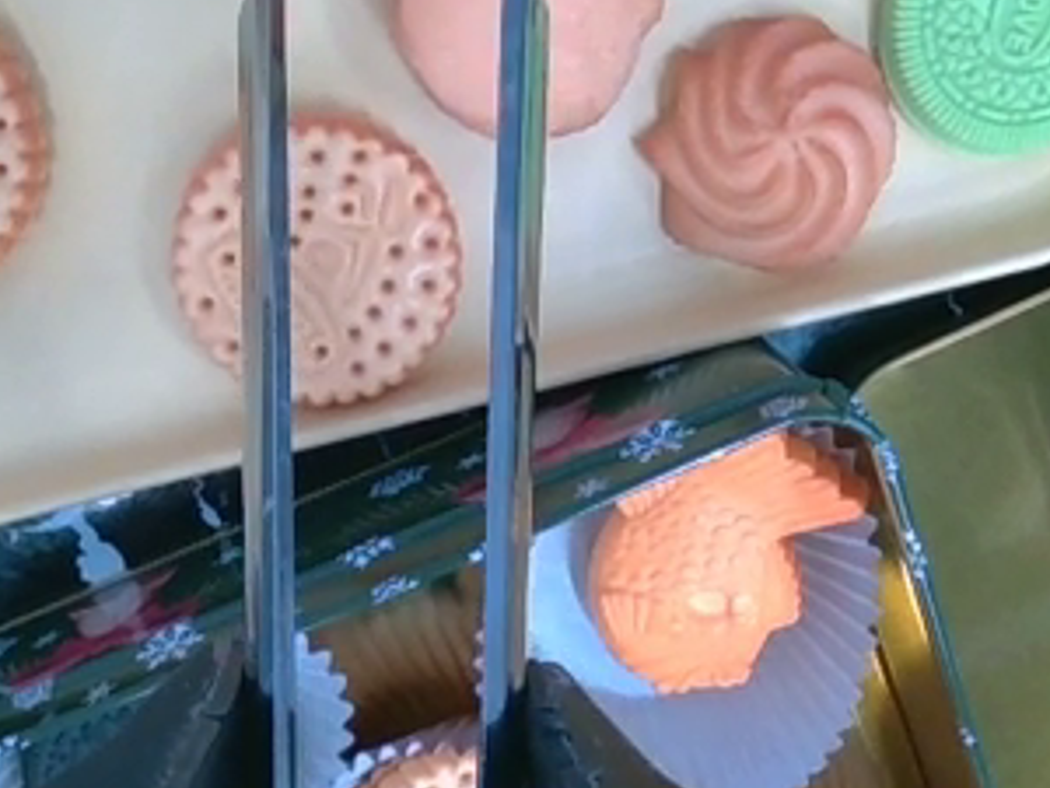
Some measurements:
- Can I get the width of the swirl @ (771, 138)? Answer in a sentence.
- From the image, the width of the swirl @ (771, 138) is estimated at 1.6 in.
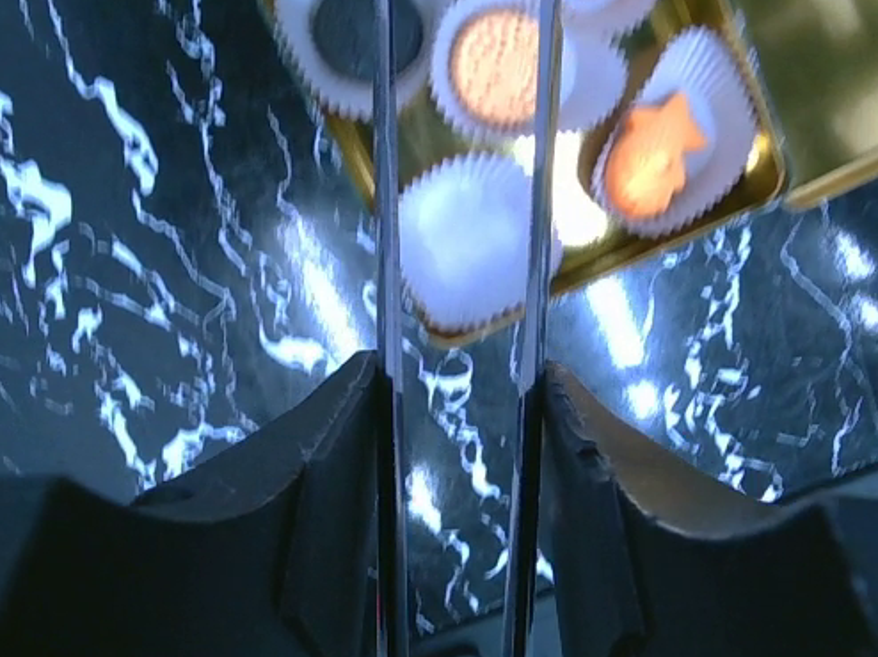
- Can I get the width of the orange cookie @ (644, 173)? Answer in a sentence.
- From the image, the width of the orange cookie @ (644, 173) is estimated at 1.4 in.
